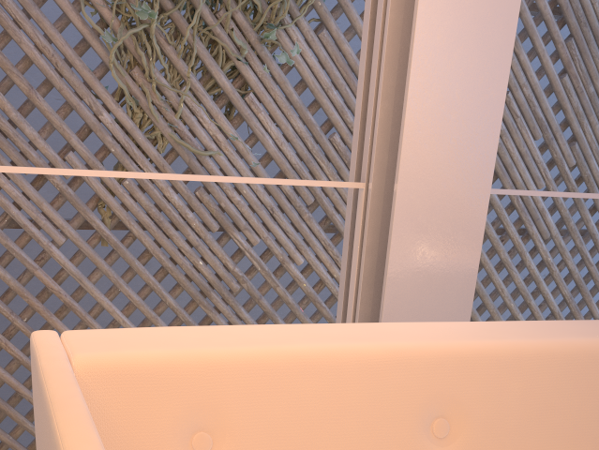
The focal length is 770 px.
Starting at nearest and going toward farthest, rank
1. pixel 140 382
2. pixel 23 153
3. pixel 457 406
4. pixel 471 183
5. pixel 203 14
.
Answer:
pixel 140 382, pixel 457 406, pixel 471 183, pixel 23 153, pixel 203 14

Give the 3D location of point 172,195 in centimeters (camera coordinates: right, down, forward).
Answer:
(-41, -9, 263)

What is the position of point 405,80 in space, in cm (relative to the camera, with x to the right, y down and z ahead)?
(15, -19, 122)

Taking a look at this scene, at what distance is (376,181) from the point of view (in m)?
1.22

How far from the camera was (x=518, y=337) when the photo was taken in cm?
83

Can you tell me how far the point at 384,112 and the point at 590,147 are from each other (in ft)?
8.07

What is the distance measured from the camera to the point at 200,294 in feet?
8.86

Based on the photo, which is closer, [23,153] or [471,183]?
[471,183]

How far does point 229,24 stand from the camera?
267 centimetres

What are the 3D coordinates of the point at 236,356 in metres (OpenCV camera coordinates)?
(-0.06, 0.11, 0.69)

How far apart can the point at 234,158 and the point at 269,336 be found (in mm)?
1996

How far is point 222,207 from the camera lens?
273 centimetres

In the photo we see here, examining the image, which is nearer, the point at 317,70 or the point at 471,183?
the point at 471,183

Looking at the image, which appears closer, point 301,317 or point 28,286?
point 301,317

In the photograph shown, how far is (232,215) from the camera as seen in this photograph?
273cm

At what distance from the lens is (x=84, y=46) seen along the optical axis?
2.54m

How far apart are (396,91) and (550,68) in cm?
223

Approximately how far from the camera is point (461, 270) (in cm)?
119

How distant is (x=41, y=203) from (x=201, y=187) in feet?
1.69

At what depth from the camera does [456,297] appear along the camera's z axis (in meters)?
1.20

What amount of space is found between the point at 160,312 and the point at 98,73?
29.0 inches

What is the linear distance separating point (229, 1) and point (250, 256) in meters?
0.74

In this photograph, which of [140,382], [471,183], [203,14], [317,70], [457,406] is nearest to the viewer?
[140,382]
